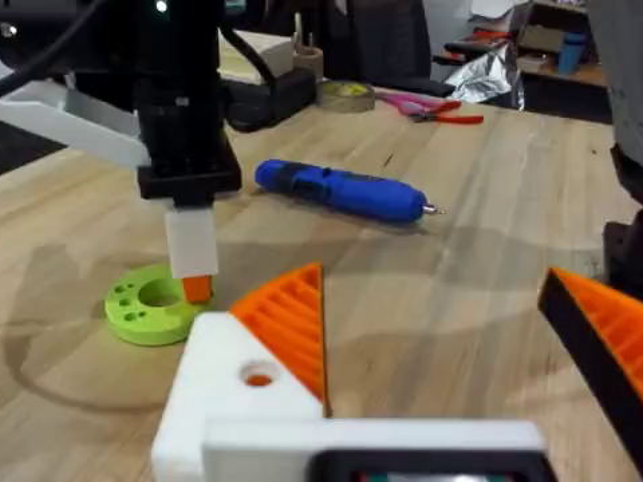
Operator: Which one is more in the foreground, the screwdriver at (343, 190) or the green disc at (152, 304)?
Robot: The green disc.
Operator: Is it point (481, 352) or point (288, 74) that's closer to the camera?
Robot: Point (481, 352).
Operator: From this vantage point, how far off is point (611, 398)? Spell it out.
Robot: Sixteen centimetres.
